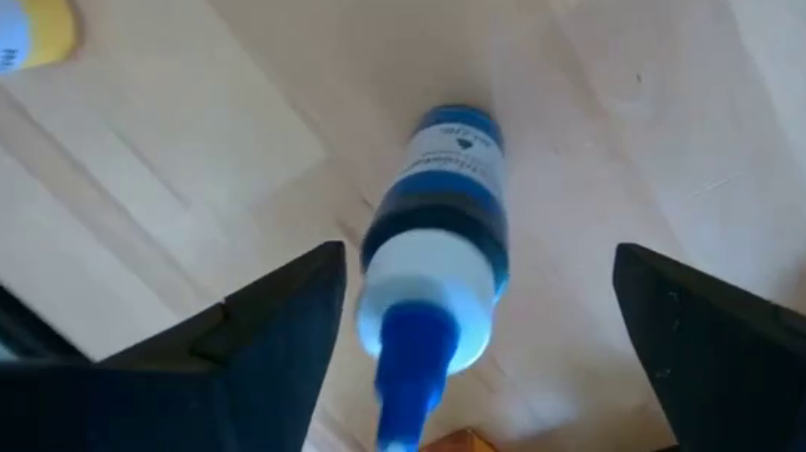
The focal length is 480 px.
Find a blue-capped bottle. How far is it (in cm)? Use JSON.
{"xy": [434, 252], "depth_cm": 9.4}
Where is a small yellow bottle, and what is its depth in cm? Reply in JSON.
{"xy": [21, 21], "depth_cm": 15.3}
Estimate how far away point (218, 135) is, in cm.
18.7
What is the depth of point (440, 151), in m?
0.130
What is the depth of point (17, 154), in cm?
20.2
